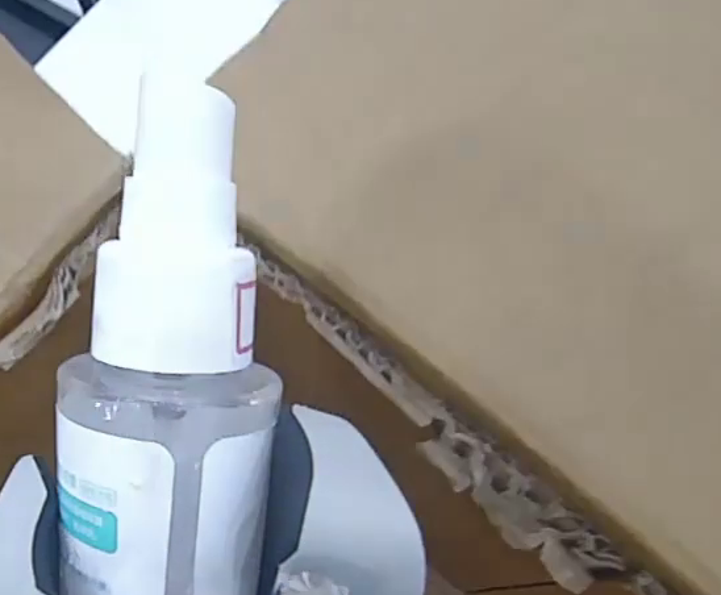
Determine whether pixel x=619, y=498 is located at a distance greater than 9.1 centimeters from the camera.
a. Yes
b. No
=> a
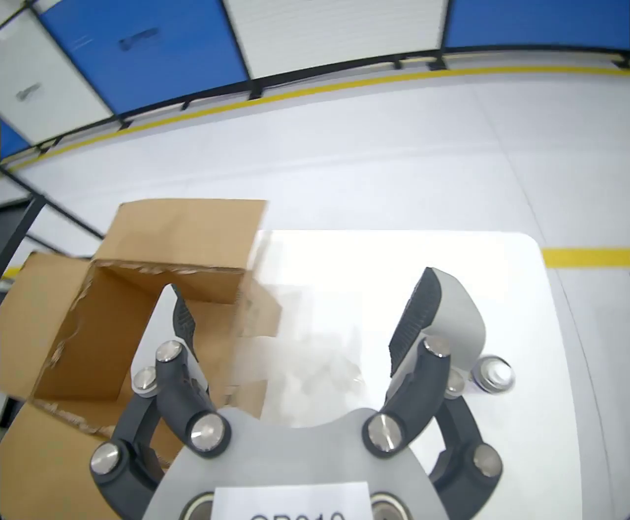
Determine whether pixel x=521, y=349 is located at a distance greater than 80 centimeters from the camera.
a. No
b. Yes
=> a
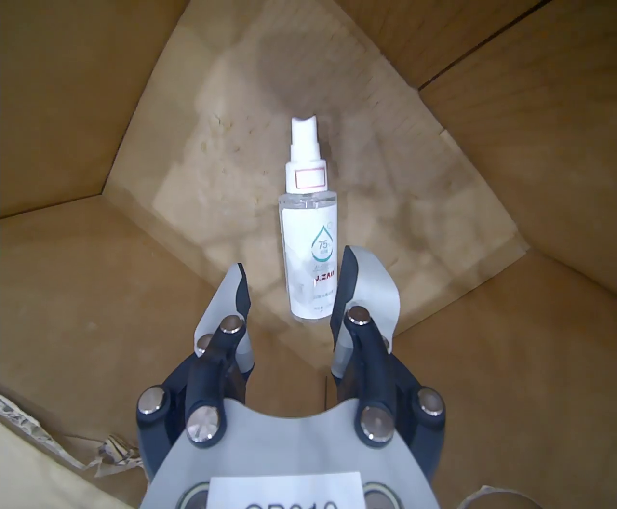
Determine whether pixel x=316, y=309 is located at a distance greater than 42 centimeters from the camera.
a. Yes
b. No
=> b
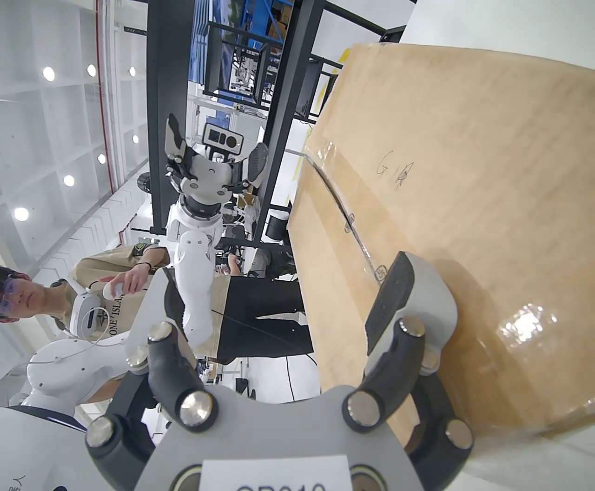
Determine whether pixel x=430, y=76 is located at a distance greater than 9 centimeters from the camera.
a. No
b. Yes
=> b
